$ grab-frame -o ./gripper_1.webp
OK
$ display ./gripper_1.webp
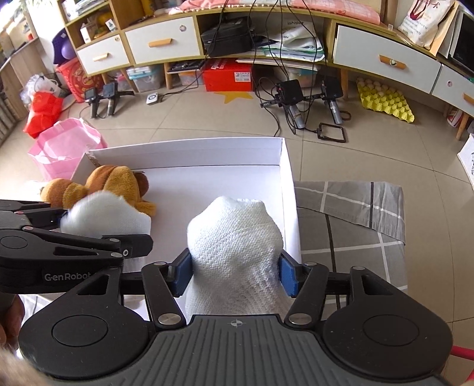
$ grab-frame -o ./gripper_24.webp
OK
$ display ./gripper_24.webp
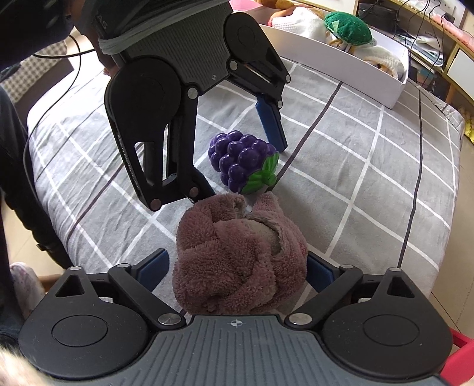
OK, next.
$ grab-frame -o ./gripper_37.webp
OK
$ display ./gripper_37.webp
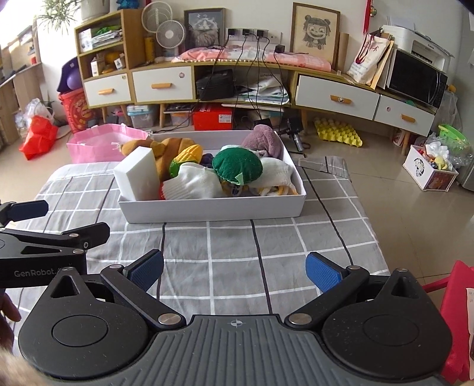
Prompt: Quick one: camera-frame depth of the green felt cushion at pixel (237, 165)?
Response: Roughly 299mm

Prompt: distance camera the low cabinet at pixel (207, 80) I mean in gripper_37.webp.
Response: Roughly 1034mm

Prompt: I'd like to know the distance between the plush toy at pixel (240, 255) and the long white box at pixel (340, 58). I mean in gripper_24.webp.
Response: Roughly 271mm

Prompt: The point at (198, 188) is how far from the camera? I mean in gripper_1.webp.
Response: Roughly 257mm

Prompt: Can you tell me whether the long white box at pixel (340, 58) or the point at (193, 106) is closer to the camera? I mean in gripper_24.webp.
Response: The point at (193, 106)

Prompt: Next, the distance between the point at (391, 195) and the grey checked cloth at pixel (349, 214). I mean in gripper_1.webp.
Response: Roughly 68mm

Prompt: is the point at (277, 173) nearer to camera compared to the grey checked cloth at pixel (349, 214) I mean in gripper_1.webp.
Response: No

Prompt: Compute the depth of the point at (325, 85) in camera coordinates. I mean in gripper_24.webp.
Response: Roughly 239mm

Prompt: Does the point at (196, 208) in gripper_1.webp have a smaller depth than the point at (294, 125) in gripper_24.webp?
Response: No

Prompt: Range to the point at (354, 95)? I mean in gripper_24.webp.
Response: Roughly 231mm

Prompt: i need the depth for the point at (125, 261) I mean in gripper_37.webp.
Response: Roughly 268mm

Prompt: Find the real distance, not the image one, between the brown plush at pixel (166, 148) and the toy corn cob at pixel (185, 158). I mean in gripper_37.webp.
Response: Roughly 73mm

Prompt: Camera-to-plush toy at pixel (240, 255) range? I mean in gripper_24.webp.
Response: Roughly 103mm

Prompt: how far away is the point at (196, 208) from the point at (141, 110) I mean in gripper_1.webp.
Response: Roughly 1037mm

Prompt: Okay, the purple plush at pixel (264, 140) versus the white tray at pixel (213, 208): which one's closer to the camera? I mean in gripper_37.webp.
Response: The white tray

